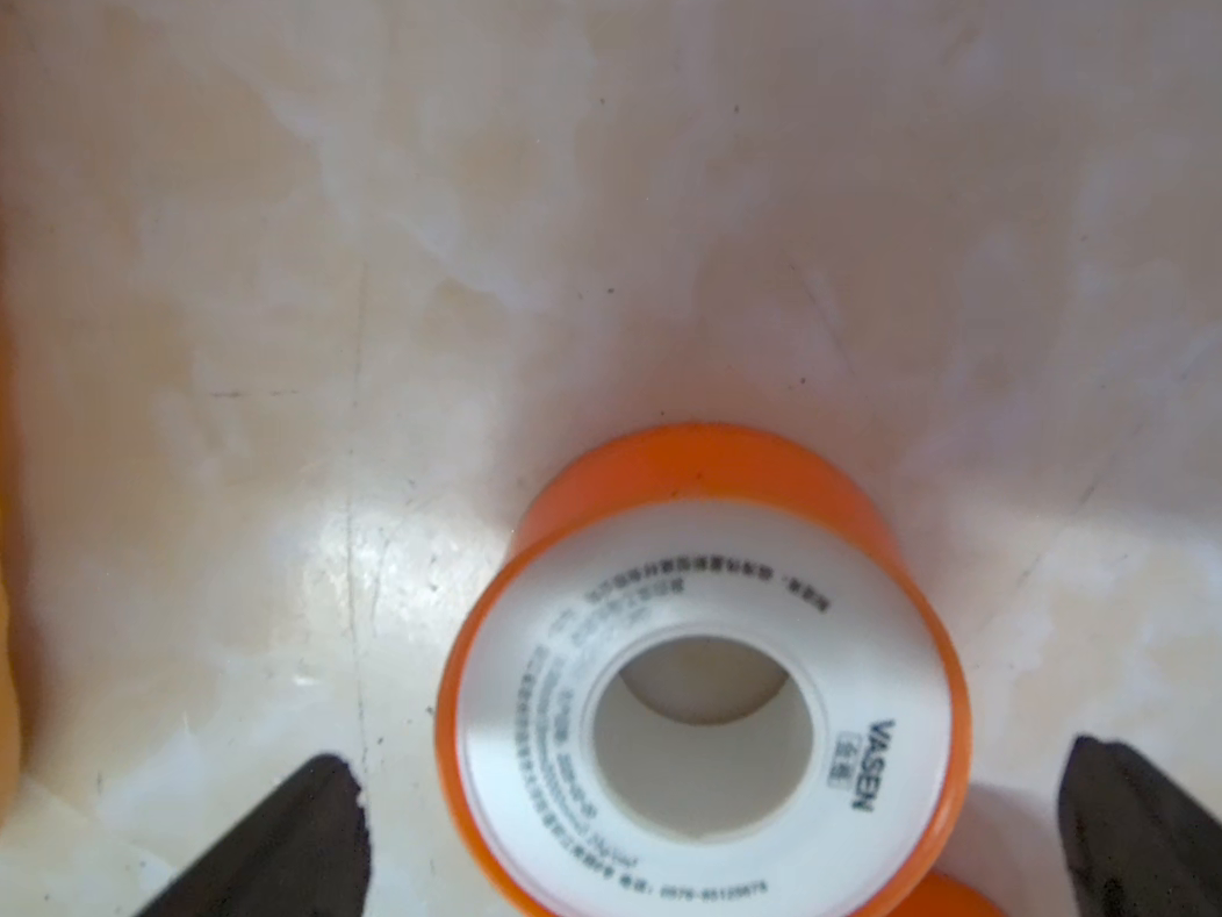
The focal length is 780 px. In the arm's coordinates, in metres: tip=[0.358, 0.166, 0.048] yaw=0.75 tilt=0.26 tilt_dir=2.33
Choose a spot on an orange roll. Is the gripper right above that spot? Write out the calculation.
Orange roll: at (701, 714)
Going straight down, the gripper lands at: (724, 628)
Gap right in the image ~ -0.004 m
Gap up in the image ~ -0.016 m
Image right, in the arm's axes = (cos(yaw), sin(yaw)) = (cos(0.75), sin(0.75)) = (0.732, 0.682)
Image up, in the arm's axes = (-sin(yaw), cos(yaw)) = (-0.682, 0.732)
Move = gap right * image right + gap up * image up = -0.004 * (0.732, 0.682) + (-0.016) * (-0.682, 0.732) = (0.008, -0.014) m
Goal = tip + move = (0.358, 0.166) + (0.008, -0.014) = (0.366, 0.152) m
Length of the move = sqrt(0.008**2 + (-0.014)**2) = 0.016 m
Lined up (within 0.02 m)? 0.016 < 0.02, so yes
